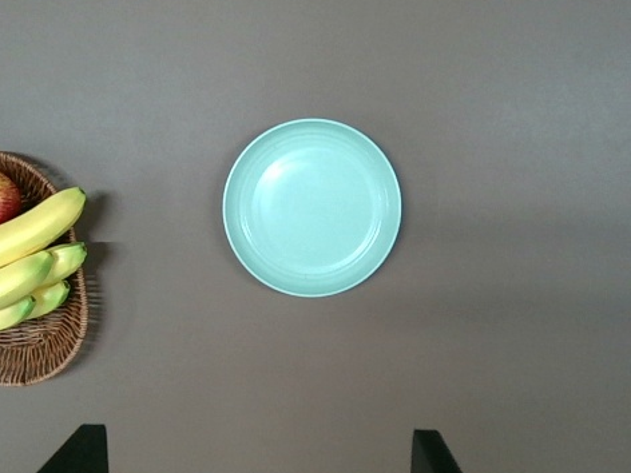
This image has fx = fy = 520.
What depth would a depth sensor at the camera report for point (142, 218) (centimeters)? A rough figure will do. 60
Depth of point (76, 209) from the viewer (centimeters)? A rough figure will do. 54
Can you tell how far point (564, 309) is from the camera (centimeters)? A rough figure will do. 63
How far back from the lens is point (317, 32) (centimeters)? A rough figure will do. 58
What's the distance to point (595, 245) from the camera position (centimeters)? A rough figure will do. 62
